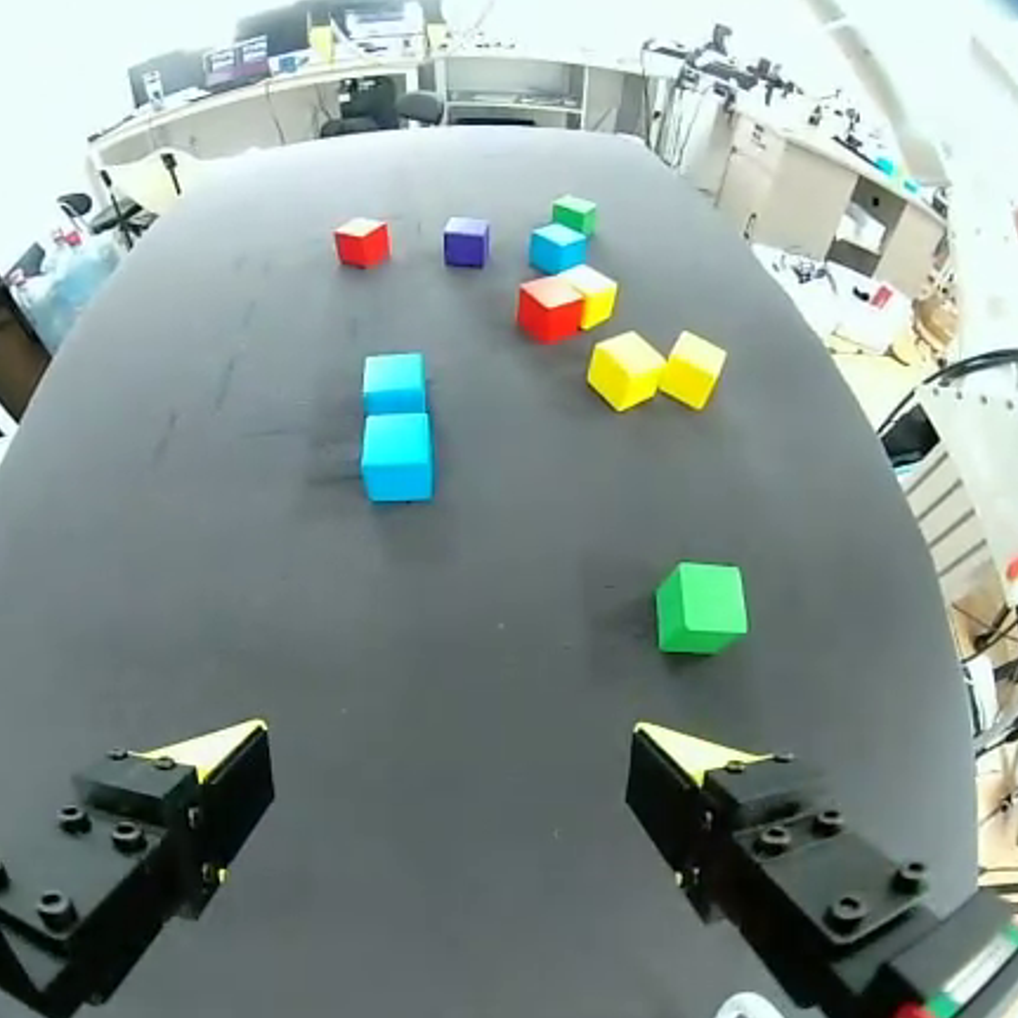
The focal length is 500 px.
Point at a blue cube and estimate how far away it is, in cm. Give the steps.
Pixel: (395, 438)
Edges: (397, 414), (397, 501)
Span in the image = 501 − 414 = 87 px
Real span ≈ 4.2 cm
Distance = focal length × real span / span in the image = 500 × 4.2 / 87 = 24.1 cm
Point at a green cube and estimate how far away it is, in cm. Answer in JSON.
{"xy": [700, 598], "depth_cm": 18.5}
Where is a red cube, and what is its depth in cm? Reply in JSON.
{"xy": [549, 301], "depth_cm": 27.4}
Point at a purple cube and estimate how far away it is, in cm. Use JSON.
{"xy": [464, 232], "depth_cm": 31.5}
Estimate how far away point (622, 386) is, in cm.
25.4
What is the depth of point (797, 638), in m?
0.202
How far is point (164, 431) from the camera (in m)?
0.272
